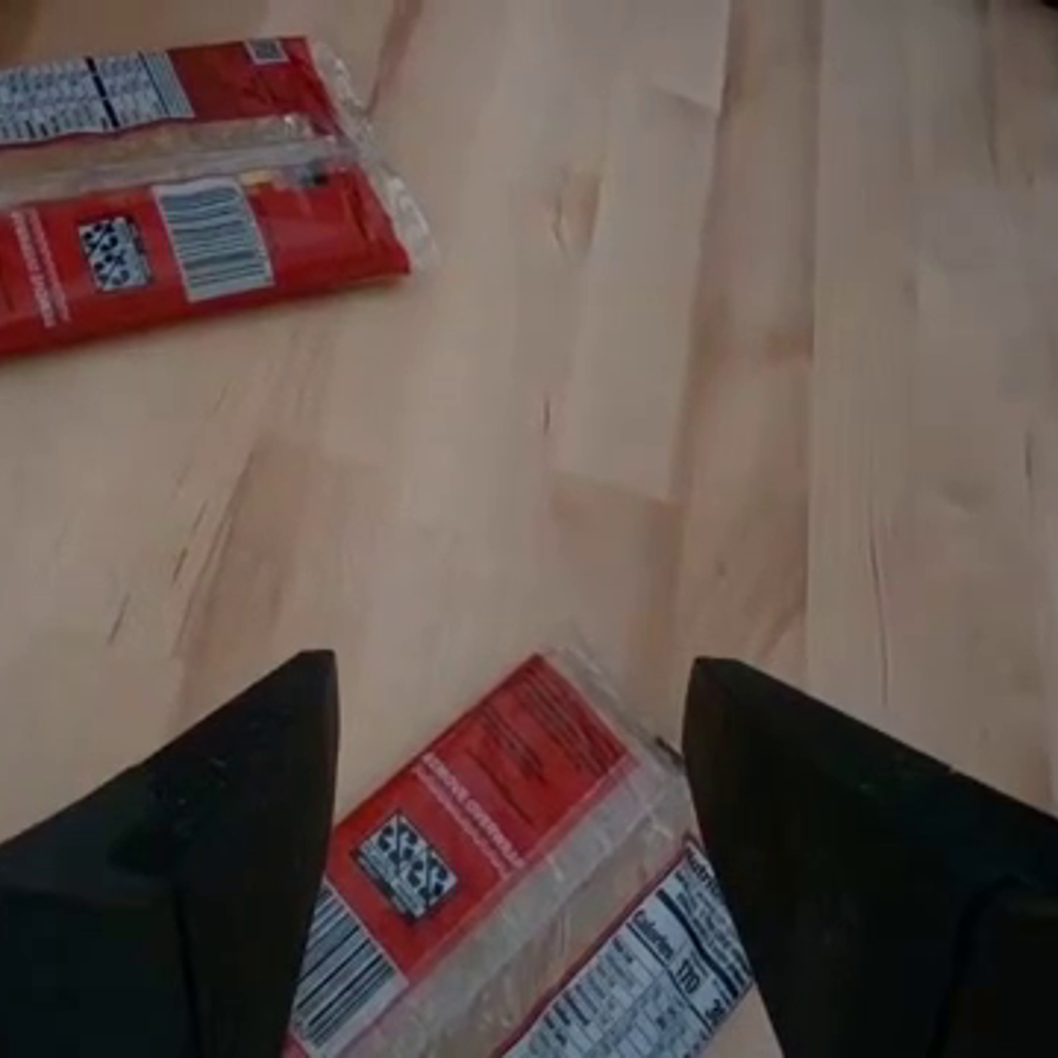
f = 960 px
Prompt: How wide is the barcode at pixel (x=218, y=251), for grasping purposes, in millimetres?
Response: Maybe 27 millimetres.

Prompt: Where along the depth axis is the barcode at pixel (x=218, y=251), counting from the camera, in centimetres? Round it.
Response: Maybe 29 centimetres.

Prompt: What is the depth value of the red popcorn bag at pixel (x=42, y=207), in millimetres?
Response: It's 282 millimetres away.

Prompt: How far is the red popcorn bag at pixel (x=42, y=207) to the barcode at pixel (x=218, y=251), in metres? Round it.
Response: Estimated: 0.05 metres.

